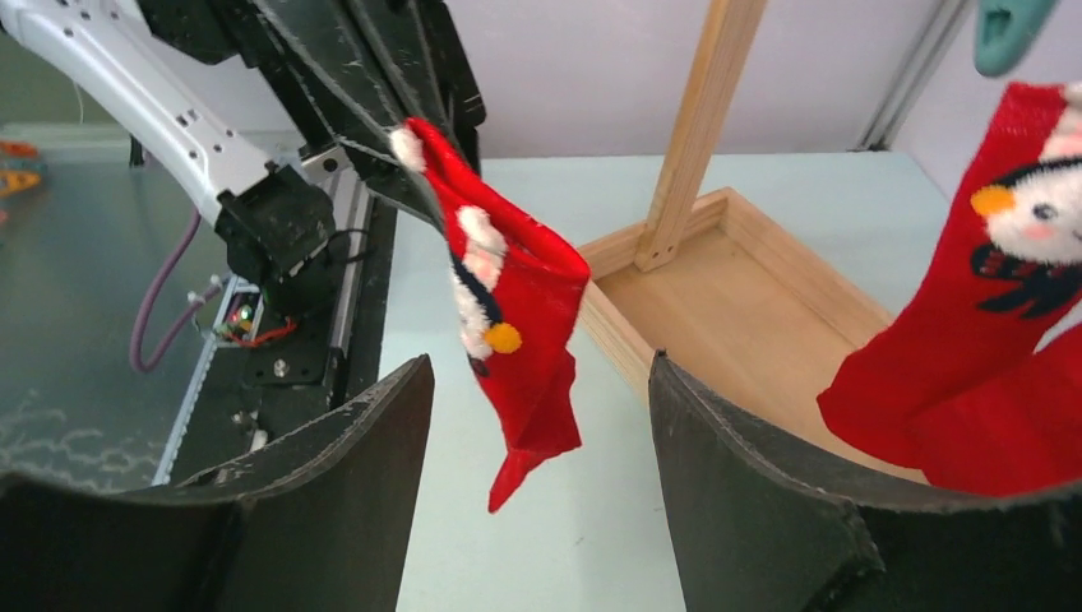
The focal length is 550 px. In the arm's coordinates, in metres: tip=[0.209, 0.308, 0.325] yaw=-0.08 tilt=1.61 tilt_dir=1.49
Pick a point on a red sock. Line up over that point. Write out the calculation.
Red sock: at (519, 277)
Spot straight below the gripper: below the picture
Error right in the picture ≈ -0.006 m
Error up in the picture ≈ 0.021 m
Picture right, in the arm's axes = (cos(yaw), sin(yaw)) = (cos(-0.08), sin(-0.08)) = (0.997, -0.080)
Picture up, in the arm's axes = (-sin(yaw), cos(yaw)) = (0.080, 0.997)
Move = error right × picture right + error up × picture up = -0.006 × (0.997, -0.080) + 0.021 × (0.080, 0.997) = (-0.004, 0.021) m
Goal = tip + move = (0.209, 0.308) + (-0.004, 0.021) = (0.205, 0.329) m
Length of the move = √((-0.004)² + 0.021²) = 0.021 m
Lined up already (within 0.02 m)? 0.021 ≥ 0.02, so no
